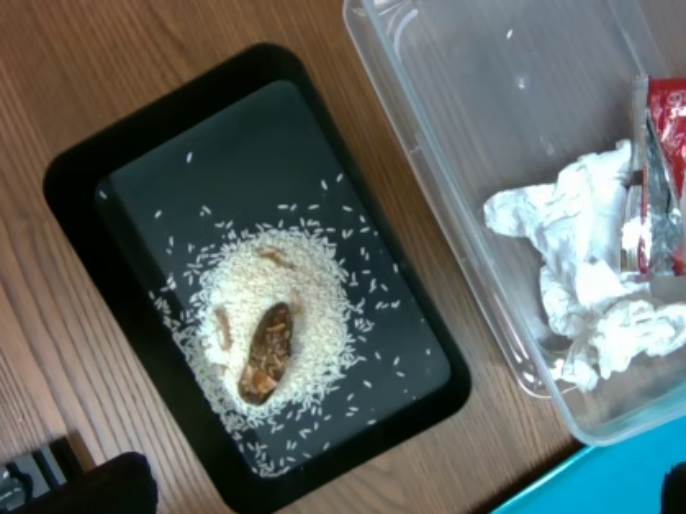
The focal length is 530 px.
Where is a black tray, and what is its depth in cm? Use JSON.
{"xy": [243, 120], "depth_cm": 36.8}
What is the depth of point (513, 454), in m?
0.40
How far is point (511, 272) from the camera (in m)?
0.38
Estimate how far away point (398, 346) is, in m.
0.39
